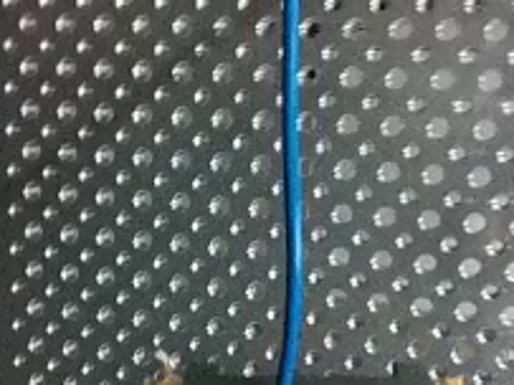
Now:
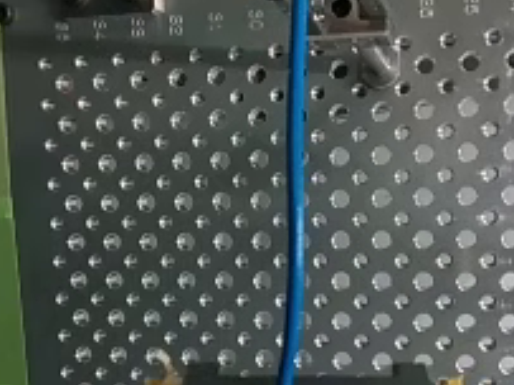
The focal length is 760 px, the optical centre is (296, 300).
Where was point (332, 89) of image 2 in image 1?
[350, 1]
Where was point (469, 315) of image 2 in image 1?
[475, 259]
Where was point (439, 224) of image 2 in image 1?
[451, 158]
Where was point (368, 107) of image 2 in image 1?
[386, 23]
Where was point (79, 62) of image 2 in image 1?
out of view
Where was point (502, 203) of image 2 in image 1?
out of view
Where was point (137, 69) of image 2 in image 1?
out of view
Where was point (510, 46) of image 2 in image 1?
out of view
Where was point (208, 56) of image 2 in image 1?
out of view
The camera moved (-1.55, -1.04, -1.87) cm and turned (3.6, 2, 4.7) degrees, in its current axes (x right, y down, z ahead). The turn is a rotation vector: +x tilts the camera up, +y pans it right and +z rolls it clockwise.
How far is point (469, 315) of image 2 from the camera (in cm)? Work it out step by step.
Match in image 1: (475, 259)
Lens distortion: small
Corrected for the turn = (475, 259) rotated by (-3.6, -2, -4.7) degrees = (445, 294)
Parallax in x = 445 − 469 = -24 px
Pixels from centre = 445 − 296 = 149 px
Depth = (focal length × move right − pixels from centre × move ahead) / parallax = (760 × (-1.55) − 149 × (-1.87)) / (-24) = (-1178 − (-278.63)) / (-24) = -899.37 / (-24) = 37.5 cm
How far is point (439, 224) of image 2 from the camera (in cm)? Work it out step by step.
Match in image 1: (451, 158)
Lens distortion: small
Corrected for the turn = (451, 158) rotated by (-3.6, -2, -4.7) degrees = (412, 197)
Parallax in x = 412 − 439 = -27 px
Pixels from centre = 412 − 296 = 116 px
Depth = (focal length × move right − pixels from centre × move ahead) / parallax = (760 × (-1.55) − 116 × (-1.87)) / (-27) = (-1178 − (-216.92)) / (-27) = -961.08 / (-27) = 35.6 cm
